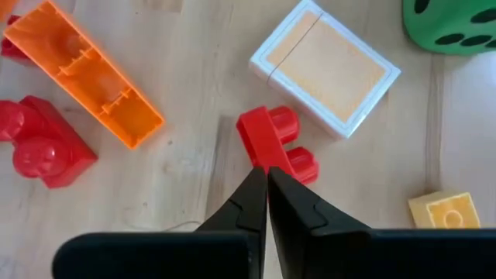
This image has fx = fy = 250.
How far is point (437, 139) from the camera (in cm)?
19.7
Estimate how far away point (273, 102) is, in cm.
19.8
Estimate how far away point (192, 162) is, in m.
0.192
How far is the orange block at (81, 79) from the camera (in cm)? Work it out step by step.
Physical size ≈ 3.2 cm
Endpoints: (69, 93), (104, 54)
Size in the image = √((104 - 69)² + (93 - 54)²) = 52 px
Depth = focal length · physical size / size in the image = 250 · 3.2 / 52 = 15.4 cm
